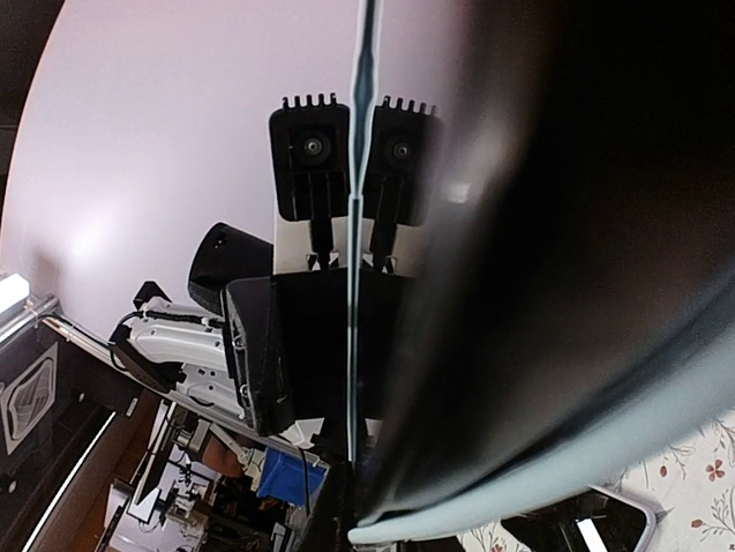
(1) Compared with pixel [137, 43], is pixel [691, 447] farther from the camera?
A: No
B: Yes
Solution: A
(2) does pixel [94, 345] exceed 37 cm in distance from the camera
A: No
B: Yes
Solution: B
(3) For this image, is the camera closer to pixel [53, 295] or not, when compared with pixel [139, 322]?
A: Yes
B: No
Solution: B
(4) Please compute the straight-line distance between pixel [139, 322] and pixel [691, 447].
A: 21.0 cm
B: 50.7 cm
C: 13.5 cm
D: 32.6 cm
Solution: B
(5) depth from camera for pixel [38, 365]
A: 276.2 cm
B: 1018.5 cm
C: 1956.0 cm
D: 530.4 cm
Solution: A
